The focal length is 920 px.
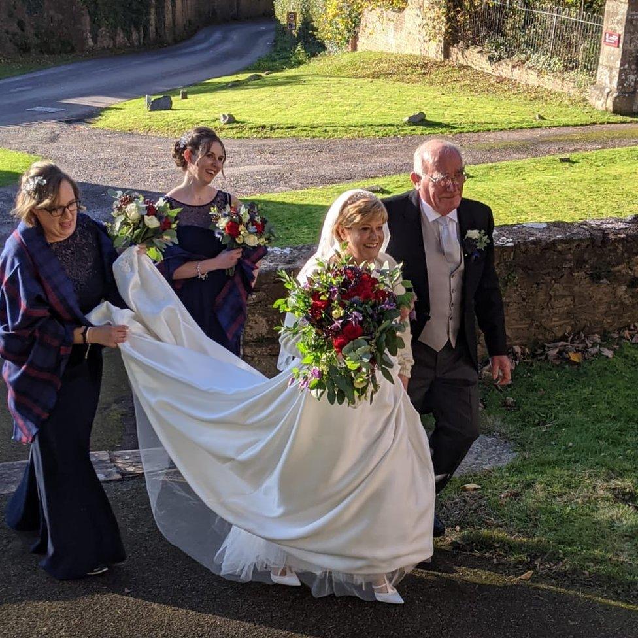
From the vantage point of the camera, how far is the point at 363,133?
19328mm

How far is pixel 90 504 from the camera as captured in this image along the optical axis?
519 centimetres

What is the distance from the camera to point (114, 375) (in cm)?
827

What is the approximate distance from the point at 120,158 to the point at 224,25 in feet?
118

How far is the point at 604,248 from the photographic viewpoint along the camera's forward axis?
827cm

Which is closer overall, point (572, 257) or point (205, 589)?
point (205, 589)

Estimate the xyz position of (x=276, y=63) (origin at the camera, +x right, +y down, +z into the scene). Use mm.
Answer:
(-1604, -9587, 34281)

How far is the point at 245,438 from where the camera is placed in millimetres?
5184

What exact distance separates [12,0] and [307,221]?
32.7 metres

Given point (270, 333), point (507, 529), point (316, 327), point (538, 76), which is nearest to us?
point (316, 327)

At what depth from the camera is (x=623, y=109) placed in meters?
20.0

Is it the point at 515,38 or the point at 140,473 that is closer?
the point at 140,473

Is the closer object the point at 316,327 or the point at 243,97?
the point at 316,327

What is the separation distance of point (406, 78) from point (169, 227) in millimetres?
22122

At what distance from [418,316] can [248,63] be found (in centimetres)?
3138

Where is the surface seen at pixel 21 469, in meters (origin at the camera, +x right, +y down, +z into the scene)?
(-2.08, 1.05, 6.40)

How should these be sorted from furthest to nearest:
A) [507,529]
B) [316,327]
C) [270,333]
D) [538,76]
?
[538,76] → [270,333] → [507,529] → [316,327]

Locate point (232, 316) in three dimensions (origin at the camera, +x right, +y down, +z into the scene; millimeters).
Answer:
(-605, -16, 6395)

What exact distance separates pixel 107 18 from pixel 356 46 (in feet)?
41.0

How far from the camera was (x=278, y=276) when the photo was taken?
735 centimetres

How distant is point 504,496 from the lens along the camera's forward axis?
236 inches

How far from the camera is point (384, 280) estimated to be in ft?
15.6

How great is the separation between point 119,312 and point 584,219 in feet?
18.4
